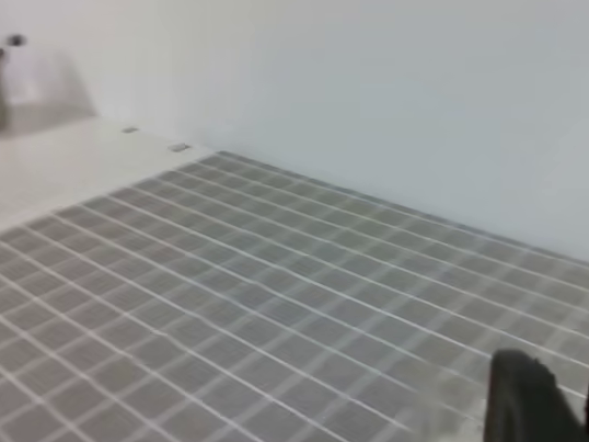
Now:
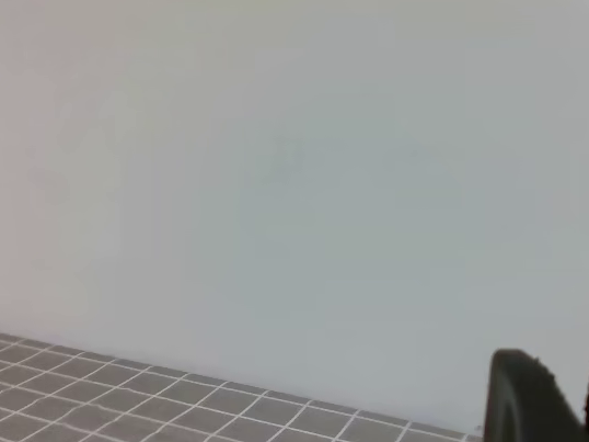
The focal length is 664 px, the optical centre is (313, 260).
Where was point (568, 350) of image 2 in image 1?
out of view
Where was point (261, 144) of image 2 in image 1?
[518, 18]
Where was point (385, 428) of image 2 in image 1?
out of view
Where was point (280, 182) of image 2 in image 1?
[531, 55]
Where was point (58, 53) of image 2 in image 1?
out of view
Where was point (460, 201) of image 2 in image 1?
out of view
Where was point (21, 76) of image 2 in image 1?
out of view
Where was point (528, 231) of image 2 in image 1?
out of view
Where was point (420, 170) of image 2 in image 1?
out of view
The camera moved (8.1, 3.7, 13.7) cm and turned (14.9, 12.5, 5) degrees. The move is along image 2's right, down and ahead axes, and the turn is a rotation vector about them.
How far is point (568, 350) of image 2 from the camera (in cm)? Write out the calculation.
Match in image 1: out of view, so can't triangulate
Estimated depth ≈ 50.7 cm
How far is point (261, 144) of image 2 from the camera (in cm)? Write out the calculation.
Match in image 1: (518, 18)
Lens distortion: small
With the camera's turn undone = (518, 18) rotated by (-14.9, -12.5, -5) degrees = (347, 197)
Shift in x = 347 − 261 = 86 px
Pixels from centre = 347 − 313 = 34 px
Depth = (focal length × move right − pixels from centre × move ahead) / shift = (664 × 8.1 − 34 × 13.7) / 86 = (5378.4 − 465.8) / 86 = 4912.6 / 86 = 57.1 cm
